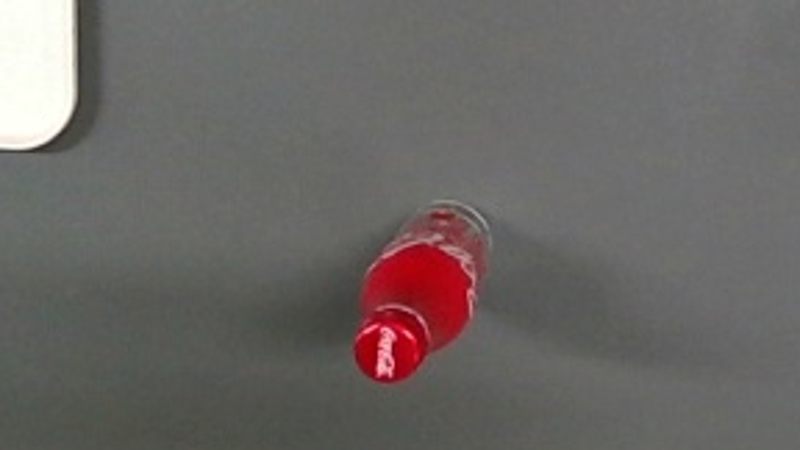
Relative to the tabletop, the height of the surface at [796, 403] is 0 mm.
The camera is 597 mm above the tabletop.
